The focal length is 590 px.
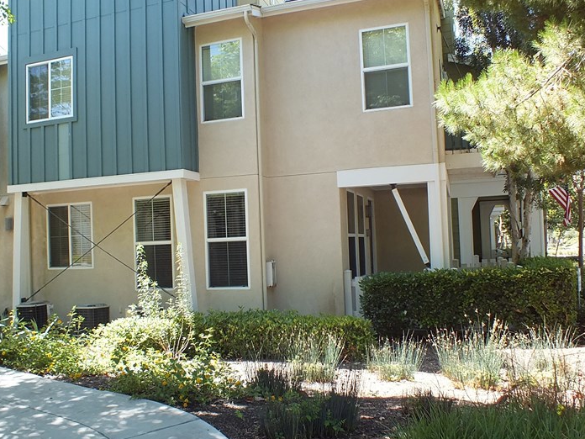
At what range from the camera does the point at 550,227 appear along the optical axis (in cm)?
4078

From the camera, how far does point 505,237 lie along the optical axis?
34.1 metres

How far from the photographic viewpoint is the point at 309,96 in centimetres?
1147

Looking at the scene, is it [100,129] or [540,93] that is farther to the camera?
[100,129]

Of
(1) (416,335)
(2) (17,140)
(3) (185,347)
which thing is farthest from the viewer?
(2) (17,140)

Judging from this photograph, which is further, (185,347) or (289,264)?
(289,264)

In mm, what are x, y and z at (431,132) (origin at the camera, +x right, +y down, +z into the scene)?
(2486, -1565, 10738)

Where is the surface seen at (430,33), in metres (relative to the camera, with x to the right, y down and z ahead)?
(2.50, -3.38, 10.83)

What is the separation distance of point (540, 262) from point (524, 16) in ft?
16.3

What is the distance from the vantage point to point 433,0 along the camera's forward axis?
11065mm

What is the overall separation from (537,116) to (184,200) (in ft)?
21.6

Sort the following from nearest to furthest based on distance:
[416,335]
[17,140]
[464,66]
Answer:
[416,335] → [17,140] → [464,66]

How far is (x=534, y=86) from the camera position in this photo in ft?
21.4

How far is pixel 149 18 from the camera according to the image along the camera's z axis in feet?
37.0

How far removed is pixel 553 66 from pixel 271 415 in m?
4.63

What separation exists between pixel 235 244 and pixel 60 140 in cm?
425

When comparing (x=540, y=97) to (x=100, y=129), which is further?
(x=100, y=129)

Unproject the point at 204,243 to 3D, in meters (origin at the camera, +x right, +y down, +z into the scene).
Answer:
(-1.75, 0.48, 11.57)

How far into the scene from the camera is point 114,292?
12343mm

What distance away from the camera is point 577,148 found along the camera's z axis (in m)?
6.32

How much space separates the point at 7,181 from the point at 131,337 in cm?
699

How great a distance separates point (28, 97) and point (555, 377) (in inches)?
441

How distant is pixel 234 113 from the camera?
11.5 meters
